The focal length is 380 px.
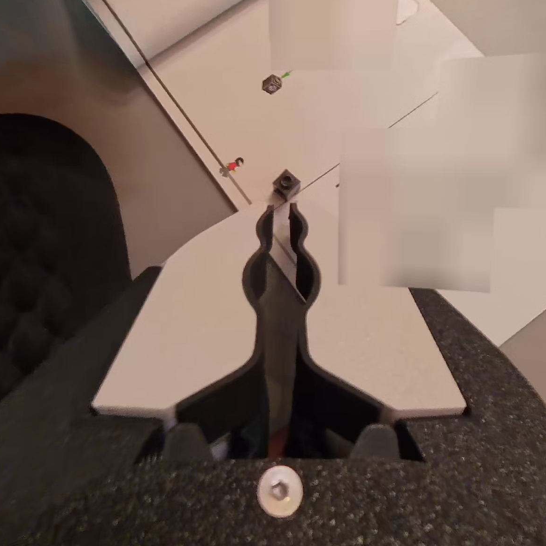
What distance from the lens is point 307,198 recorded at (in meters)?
0.153

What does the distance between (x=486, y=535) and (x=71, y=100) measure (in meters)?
0.200

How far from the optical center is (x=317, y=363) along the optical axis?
74 millimetres

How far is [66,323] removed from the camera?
13.9cm

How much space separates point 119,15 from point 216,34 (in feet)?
0.134

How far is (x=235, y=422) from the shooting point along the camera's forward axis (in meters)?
0.079

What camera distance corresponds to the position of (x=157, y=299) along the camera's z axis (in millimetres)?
88

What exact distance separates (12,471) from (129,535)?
2.3 cm

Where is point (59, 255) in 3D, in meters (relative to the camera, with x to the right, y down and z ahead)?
(-0.078, -0.008, 0.142)

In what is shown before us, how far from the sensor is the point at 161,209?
15.9cm

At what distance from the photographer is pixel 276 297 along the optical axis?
152mm

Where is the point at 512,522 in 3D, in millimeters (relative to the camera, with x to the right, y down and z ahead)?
(30, 31, 51)

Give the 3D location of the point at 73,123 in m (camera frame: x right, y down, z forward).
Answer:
(-0.089, -0.068, 0.166)

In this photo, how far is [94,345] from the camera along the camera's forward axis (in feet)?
0.256

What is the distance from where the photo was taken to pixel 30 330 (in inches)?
5.51
